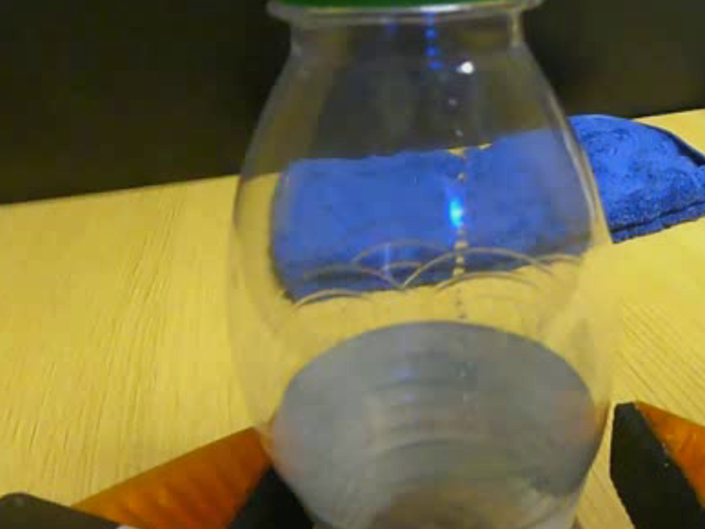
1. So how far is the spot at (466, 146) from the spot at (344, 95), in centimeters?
about 1.9 centimeters
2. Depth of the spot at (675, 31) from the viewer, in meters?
about 0.439 meters
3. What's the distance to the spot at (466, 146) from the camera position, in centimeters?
about 7.8 centimeters
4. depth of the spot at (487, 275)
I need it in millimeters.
about 83 millimeters
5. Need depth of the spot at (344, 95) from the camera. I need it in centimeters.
about 7.8 centimeters
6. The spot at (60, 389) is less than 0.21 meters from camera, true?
no
